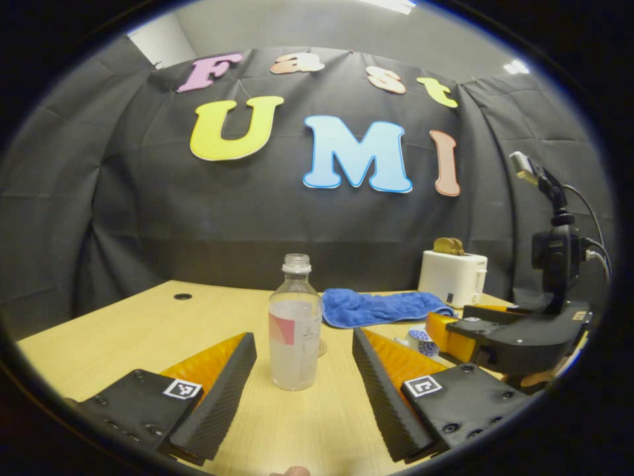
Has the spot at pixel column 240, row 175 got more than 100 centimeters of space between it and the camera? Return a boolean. false
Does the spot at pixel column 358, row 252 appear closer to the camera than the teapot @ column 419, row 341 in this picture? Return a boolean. false
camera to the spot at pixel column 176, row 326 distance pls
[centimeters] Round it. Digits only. 35
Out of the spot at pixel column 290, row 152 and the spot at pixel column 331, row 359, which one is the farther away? spot at pixel column 290, row 152
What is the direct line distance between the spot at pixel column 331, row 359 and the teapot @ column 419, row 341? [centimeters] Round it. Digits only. 15
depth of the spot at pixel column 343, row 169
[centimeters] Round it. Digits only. 64
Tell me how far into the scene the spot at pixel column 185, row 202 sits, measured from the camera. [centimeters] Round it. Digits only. 62
